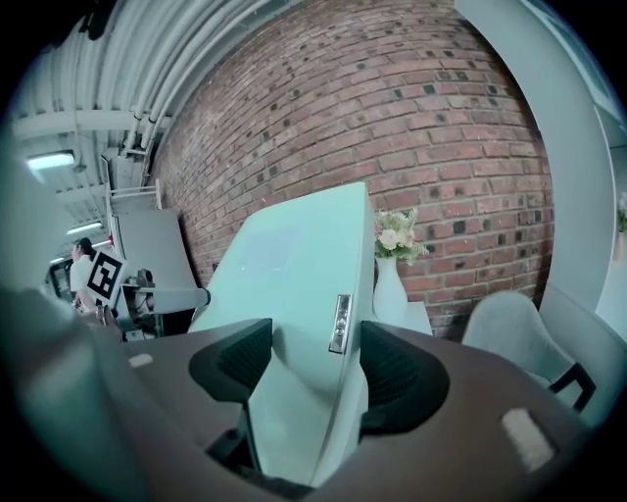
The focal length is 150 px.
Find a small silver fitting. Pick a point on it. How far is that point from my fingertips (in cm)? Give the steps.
Where the fingertips would meet: pixel (306, 317), depth ≈ 10.7 cm
Small silver fitting: pixel (340, 323), depth ≈ 8.3 cm
Forward = object depth − fingertip depth = 8.3 − 10.7 = -2.4 cm
Right of the fingertips ≈ 2.2 cm
Down from the fingertips ≈ -0.8 cm
Total distance = √(forward² + right² + down²) = √((-2.4)² + 2.2² + (-0.8)²) = 3.4 cm
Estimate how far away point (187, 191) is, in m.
0.93
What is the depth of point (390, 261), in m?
0.35
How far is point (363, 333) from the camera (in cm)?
7.9
